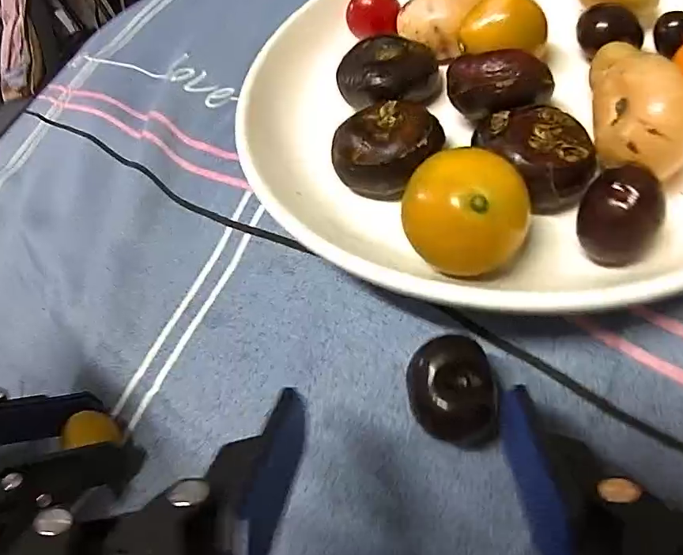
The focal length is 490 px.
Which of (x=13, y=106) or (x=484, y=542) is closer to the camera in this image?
(x=484, y=542)

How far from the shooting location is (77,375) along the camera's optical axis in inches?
8.18

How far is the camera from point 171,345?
19.9 cm

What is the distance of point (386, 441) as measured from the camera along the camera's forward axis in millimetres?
147

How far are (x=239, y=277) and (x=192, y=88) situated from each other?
0.158m

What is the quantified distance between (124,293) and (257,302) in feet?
0.257

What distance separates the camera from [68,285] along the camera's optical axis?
242mm

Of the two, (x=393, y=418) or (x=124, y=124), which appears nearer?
(x=393, y=418)

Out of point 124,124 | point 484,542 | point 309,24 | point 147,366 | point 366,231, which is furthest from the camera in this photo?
point 124,124

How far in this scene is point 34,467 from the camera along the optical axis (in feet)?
0.454

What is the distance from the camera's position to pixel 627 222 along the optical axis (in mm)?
119

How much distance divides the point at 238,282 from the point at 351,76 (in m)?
0.101

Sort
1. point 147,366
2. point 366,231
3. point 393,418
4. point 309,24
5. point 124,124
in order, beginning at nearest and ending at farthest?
point 393,418 < point 366,231 < point 147,366 < point 309,24 < point 124,124

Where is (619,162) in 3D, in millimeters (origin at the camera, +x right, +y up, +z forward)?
(89, 38, 136)

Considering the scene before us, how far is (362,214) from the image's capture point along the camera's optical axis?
181mm

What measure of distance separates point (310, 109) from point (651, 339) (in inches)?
6.96

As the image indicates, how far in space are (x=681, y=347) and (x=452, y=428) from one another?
3.04 inches

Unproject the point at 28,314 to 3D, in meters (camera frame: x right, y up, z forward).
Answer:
(-0.189, -0.022, 0.246)

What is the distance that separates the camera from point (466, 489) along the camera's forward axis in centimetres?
13.0

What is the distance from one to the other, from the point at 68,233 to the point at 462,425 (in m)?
0.256

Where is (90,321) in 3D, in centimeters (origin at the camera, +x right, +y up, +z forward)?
(-12.7, -2.2, 22.1)

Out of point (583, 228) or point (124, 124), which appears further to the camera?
point (124, 124)

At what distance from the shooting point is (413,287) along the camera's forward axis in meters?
0.129
